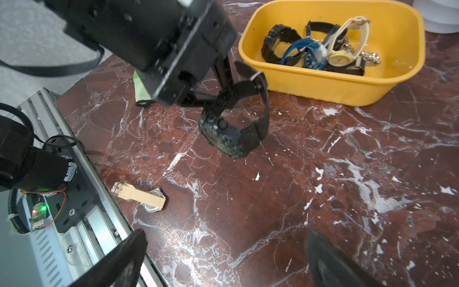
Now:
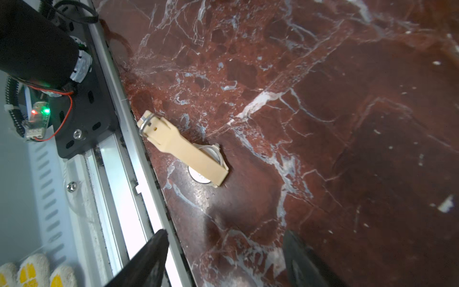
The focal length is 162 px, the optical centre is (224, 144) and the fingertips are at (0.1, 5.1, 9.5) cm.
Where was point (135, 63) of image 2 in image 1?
[105, 159]
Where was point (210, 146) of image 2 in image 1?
[155, 189]
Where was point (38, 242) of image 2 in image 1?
out of view
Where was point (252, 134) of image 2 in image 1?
[176, 176]
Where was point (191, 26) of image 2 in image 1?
[136, 131]
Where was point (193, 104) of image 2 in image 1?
[143, 171]
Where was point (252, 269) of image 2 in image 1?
[186, 246]
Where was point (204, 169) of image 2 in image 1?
[151, 202]
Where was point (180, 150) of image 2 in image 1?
[136, 196]
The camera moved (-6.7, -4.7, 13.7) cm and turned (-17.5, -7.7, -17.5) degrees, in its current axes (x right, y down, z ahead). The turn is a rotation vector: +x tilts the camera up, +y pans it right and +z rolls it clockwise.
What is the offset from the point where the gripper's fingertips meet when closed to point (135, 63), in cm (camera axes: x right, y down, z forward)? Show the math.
In image 1: (105, 159)
Lens distortion: small, but non-square pixels can throw off triangulation
Estimated depth ≈ 18.7 cm
Right of the camera ≈ -10.2 cm
Down from the camera ≈ -8.7 cm
Offset = (right, down, depth) − fingertips = (-10.2, -8.7, 18.7) − (0.1, 5.1, 9.5) = (-10.3, -13.8, 9.2) cm
Would closing now pinch that exact spot? no
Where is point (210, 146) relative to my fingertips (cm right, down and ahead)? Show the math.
In image 1: (155, 189)
Lens distortion: small
Corrected for the turn = (155, 189) rotated by (17.5, 7.7, 17.5) degrees = (178, 120)
Parallax in x = 178 − 210 = -32 px
Pixels from centre = 178 − 224 = -46 px
Depth = (focal length × move right − pixels from centre × move ahead) ÷ parallax = (162 × (-6.7) − (-46) × 13.7) ÷ (-32) = (-1085.4 − (-630.2)) ÷ (-32) = -455.2 ÷ (-32) = 14.2 cm
Right of the camera = (x − centre x) × depth ÷ focal length = (210 − 224) × 14.2 ÷ 162 = -1.2 cm
Down from the camera = (y − centre y) × depth ÷ focal length = (146 − 144) × 14.2 ÷ 162 = 0.2 cm
Offset = (right, down, depth) − fingertips = (-1.2, 0.2, 14.2) − (0.1, 5.1, 9.5) = (-1.3, -4.9, 4.7) cm
Would closing now pinch that exact spot? no
